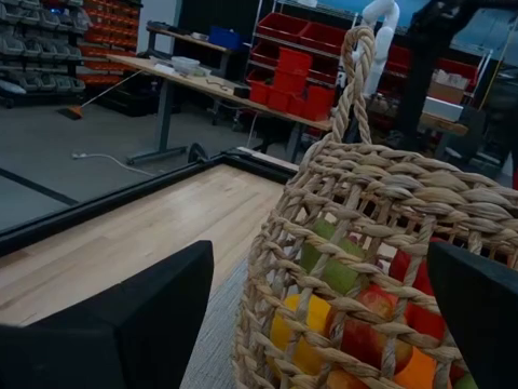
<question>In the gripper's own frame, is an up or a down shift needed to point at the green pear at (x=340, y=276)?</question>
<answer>Down.</answer>
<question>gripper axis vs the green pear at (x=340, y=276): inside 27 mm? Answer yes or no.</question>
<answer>No.</answer>
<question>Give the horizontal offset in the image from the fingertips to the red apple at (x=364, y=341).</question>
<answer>24 mm right.</answer>
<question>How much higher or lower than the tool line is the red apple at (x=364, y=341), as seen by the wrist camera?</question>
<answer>70 mm down.</answer>
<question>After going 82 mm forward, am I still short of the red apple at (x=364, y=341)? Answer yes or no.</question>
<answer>No.</answer>
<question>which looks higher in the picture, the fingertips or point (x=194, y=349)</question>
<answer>The fingertips.</answer>
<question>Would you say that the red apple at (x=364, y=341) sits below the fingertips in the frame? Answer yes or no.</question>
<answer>Yes.</answer>
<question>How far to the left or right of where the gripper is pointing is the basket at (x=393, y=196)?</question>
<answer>42 mm right.</answer>
